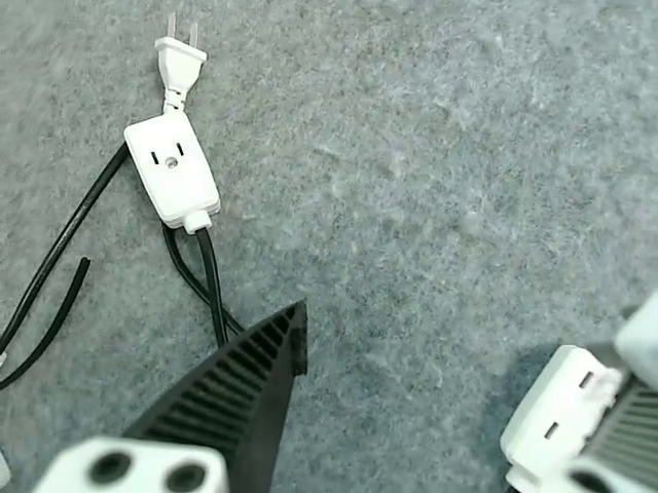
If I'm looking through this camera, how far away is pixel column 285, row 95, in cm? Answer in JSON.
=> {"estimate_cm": 22.8}
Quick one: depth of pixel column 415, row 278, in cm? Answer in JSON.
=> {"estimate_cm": 20.0}
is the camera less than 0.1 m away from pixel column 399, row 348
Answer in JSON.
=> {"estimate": false}
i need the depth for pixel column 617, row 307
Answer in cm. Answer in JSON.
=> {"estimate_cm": 18.3}
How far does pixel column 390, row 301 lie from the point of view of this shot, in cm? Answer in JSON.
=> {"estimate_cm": 20.0}
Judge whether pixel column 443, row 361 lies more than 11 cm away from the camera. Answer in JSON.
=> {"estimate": true}
